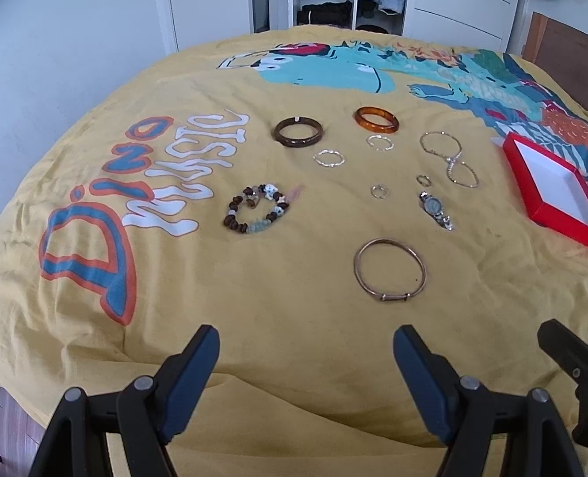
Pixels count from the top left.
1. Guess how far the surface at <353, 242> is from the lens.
roughly 26.1 cm
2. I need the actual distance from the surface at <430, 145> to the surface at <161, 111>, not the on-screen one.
roughly 51.0 cm
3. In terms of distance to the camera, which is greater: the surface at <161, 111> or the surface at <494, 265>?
the surface at <161, 111>
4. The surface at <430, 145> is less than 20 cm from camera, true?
no
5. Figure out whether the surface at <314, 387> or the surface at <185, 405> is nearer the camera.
the surface at <185, 405>
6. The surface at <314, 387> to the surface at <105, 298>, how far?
roughly 21.0 cm
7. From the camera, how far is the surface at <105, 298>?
roughly 21.4 cm
